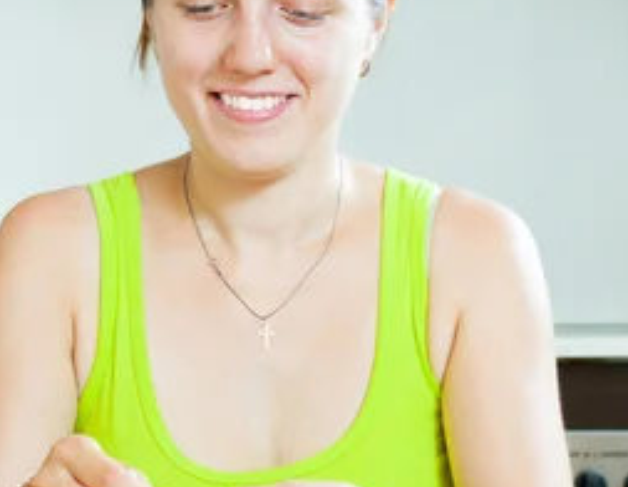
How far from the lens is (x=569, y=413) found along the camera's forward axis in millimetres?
3056

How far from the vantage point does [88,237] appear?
6.57 feet

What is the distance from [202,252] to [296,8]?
0.27 metres

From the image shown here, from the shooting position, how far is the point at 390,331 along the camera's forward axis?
77.0 inches

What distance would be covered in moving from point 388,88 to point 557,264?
41 centimetres

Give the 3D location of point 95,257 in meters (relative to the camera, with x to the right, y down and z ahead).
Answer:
(-0.21, 0.01, 2.00)

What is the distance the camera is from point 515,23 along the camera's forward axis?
11.8 feet

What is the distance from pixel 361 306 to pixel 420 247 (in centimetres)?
8

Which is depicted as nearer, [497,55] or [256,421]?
[256,421]

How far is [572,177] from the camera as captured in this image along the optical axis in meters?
3.58

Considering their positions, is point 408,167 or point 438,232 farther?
point 408,167

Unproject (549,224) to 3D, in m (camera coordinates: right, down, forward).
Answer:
(0.40, -0.03, 3.57)

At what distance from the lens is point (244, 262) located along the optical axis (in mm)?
2035

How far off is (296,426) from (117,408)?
17cm

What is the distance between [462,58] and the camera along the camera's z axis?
3580mm

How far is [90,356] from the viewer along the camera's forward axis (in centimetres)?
196

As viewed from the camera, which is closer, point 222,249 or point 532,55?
point 222,249

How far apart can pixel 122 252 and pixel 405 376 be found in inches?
11.8

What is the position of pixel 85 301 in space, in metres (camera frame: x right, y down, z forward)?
(-0.22, 0.06, 1.98)

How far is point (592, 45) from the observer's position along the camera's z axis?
141 inches

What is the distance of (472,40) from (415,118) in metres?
0.16
